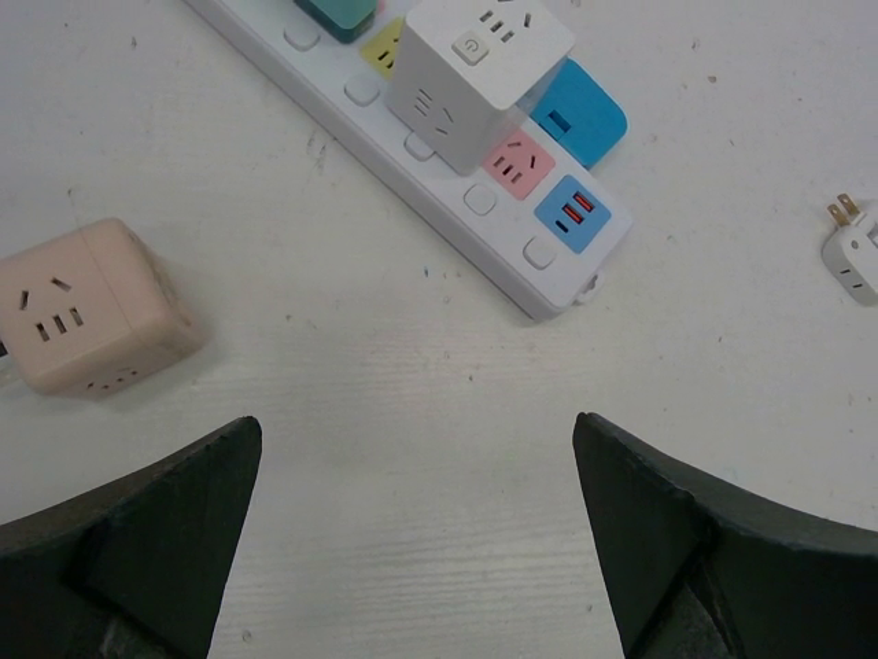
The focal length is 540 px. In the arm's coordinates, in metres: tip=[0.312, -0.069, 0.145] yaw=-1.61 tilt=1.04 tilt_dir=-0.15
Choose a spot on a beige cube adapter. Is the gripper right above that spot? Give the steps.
Beige cube adapter: pixel (96, 319)
Spot straight below the gripper: (380, 428)
Error right in the image ≈ -0.116 m
Error up in the image ≈ 0.039 m
Image right, in the arm's axes = (cos(yaw), sin(yaw)) = (cos(-1.61), sin(-1.61)) = (-0.039, -0.999)
Image up, in the arm's axes = (-sin(yaw), cos(yaw)) = (0.999, -0.039)
Move = error right × image right + error up × image up = -0.116 × (-0.039, -0.999) + 0.039 × (0.999, -0.039) = (0.043, 0.114) m
Target = tip + move = (0.312, -0.069) + (0.043, 0.114) = (0.355, 0.045) m
Distance to move = √(0.043² + 0.114²) = 0.122 m
Lined up (within 0.02 m)? 0.122 ≥ 0.02, so no
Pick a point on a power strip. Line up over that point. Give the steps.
Power strip: pixel (541, 246)
Spot straight below the gripper: (380, 428)
Error right in the image ≈ 0.078 m
Error up in the image ≈ 0.093 m
Image right, in the arm's axes = (cos(yaw), sin(yaw)) = (cos(-1.61), sin(-1.61)) = (-0.039, -0.999)
Image up, in the arm's axes = (-sin(yaw), cos(yaw)) = (0.999, -0.039)
Move = error right × image right + error up × image up = 0.078 × (-0.039, -0.999) + 0.093 × (0.999, -0.039) = (0.090, -0.082) m
Target = tip + move = (0.312, -0.069) + (0.090, -0.082) = (0.402, -0.151) m
Distance to move = √(0.090² + (-0.082)²) = 0.122 m
Lined up to begin with (within 0.02 m)? 0.122 ≥ 0.02, so no
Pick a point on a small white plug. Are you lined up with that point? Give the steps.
Small white plug: pixel (852, 247)
Spot straight below the gripper: (380, 428)
Error right in the image ≈ 0.303 m
Error up in the image ≈ 0.117 m
Image right, in the arm's axes = (cos(yaw), sin(yaw)) = (cos(-1.61), sin(-1.61)) = (-0.039, -0.999)
Image up, in the arm's axes = (-sin(yaw), cos(yaw)) = (0.999, -0.039)
Move = error right × image right + error up × image up = 0.303 × (-0.039, -0.999) + 0.117 × (0.999, -0.039) = (0.105, -0.307) m
Target = tip + move = (0.312, -0.069) + (0.105, -0.307) = (0.417, -0.376) m
Distance to move = √(0.105² + (-0.307)²) = 0.324 m
Lined up (within 0.02 m)? 0.324 ≥ 0.02, so no
